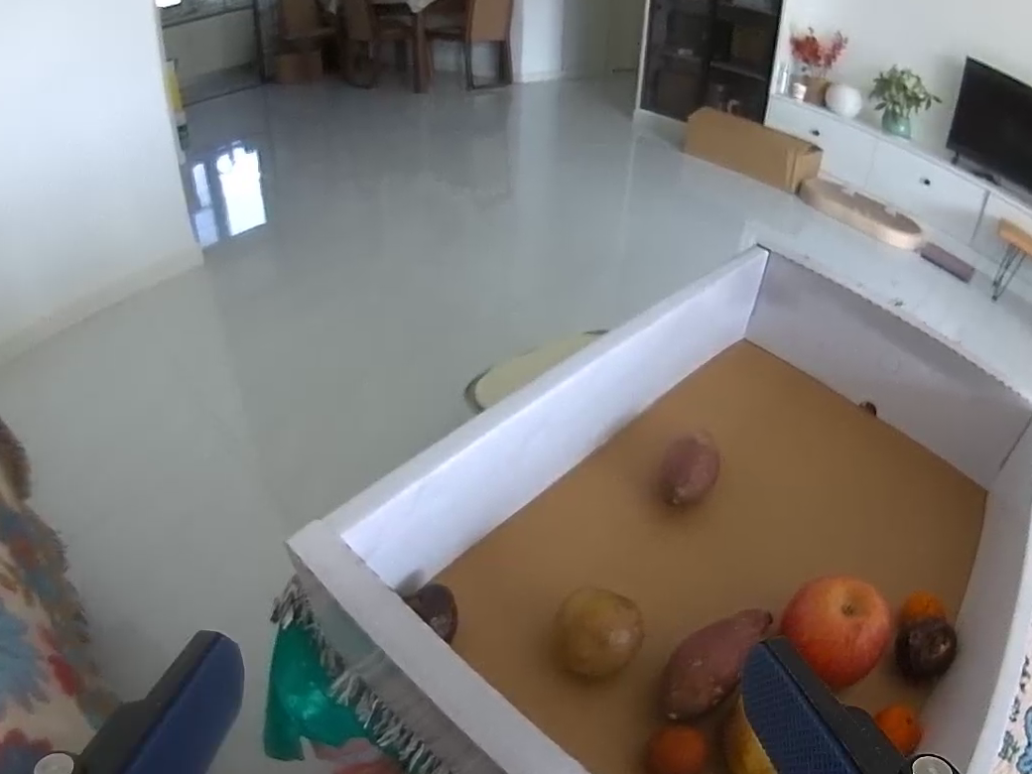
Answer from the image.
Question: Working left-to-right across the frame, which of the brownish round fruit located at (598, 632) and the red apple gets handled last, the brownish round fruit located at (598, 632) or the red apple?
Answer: the red apple

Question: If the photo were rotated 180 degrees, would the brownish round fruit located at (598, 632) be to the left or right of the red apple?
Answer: right

